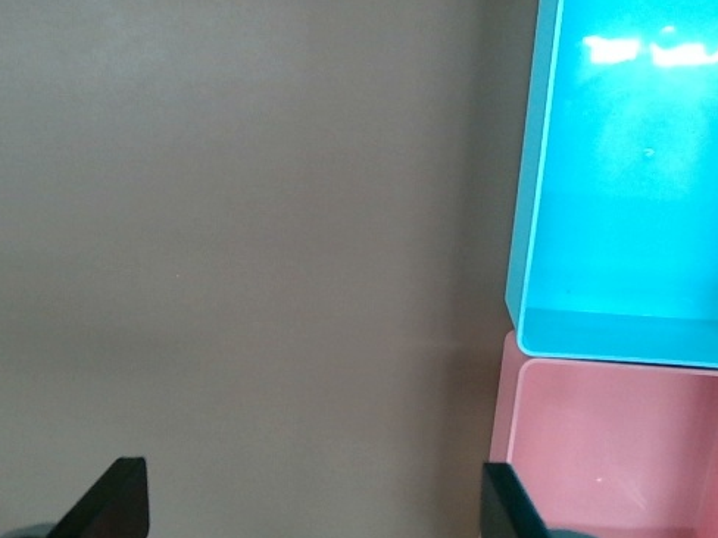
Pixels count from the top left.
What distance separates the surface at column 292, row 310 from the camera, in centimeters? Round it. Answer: I'd estimate 56 cm.
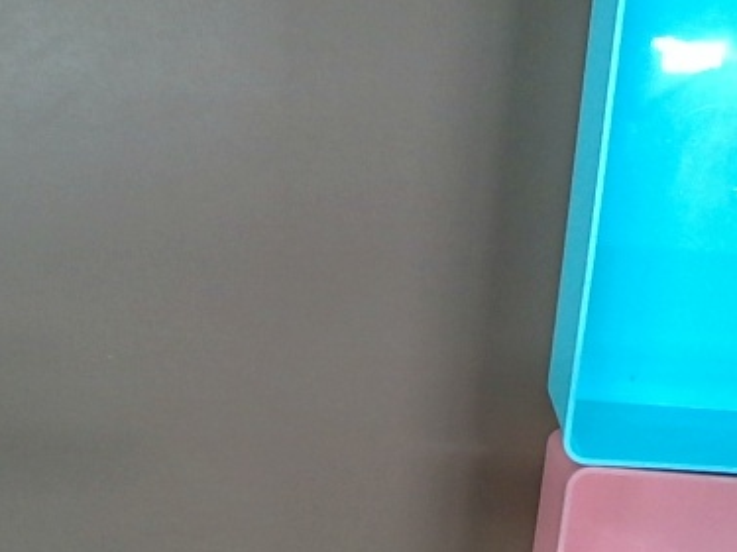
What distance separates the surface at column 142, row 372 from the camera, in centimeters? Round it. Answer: I'd estimate 55 cm.
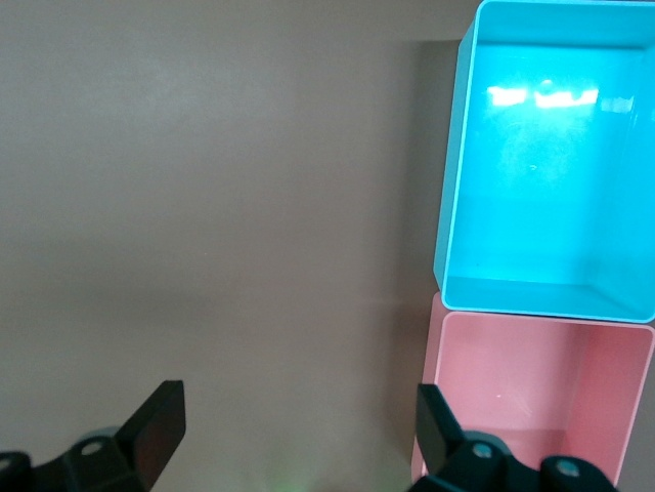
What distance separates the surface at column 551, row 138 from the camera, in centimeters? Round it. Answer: I'd estimate 50 cm.
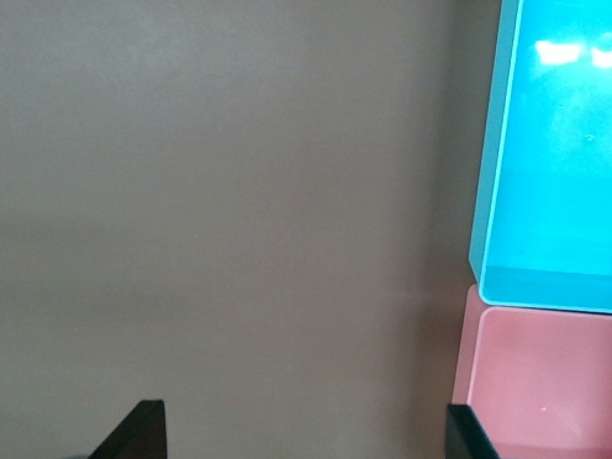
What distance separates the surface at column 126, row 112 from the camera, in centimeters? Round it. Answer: I'd estimate 55 cm.
